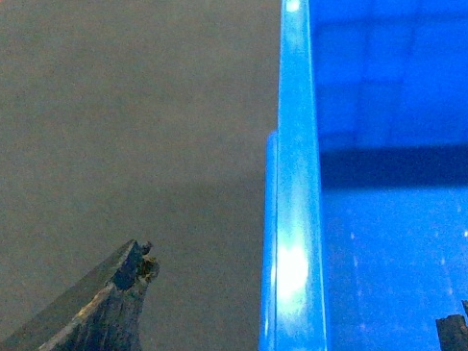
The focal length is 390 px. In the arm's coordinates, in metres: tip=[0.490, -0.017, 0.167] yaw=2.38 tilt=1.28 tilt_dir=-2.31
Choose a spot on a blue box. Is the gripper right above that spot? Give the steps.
Blue box: at (422, 140)
Where the gripper would land: (311, 295)
Offset right in the picture ≈ 0.106 m
Offset up in the picture ≈ 0.194 m
Picture right, in the arm's axes = (cos(yaw), sin(yaw)) = (cos(2.38), sin(2.38)) = (-0.724, 0.690)
Picture up, in the arm's axes = (-sin(yaw), cos(yaw)) = (-0.690, -0.724)
Move = offset right × picture right + offset up × picture up = 0.106 × (-0.724, 0.690) + 0.194 × (-0.690, -0.724) = (-0.211, -0.067) m
New position = tip + move = (0.490, -0.017) + (-0.211, -0.067) = (0.279, -0.084) m
Distance to move = √((-0.211)² + (-0.067)²) = 0.221 m
Lined up (within 0.02 m)? 0.221 ≥ 0.02, so no
